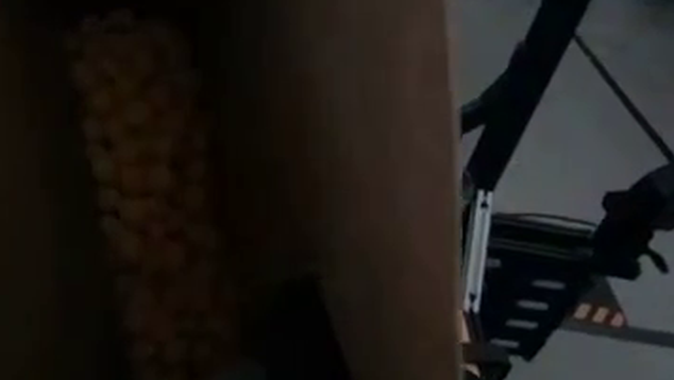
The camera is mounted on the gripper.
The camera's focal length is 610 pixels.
Question: I'm checking: point <505, 118> further than 6.2 ft from the camera? Write 1 for yes and 0 for no.
Answer: 0

Question: I'm checking: point <659, 297> further than 10 ft from the camera? Write 1 for yes and 0 for no.
Answer: 0

Question: I'm checking: point <574, 345> further than 15 ft from the camera? Write 1 for yes and 0 for no.
Answer: 0

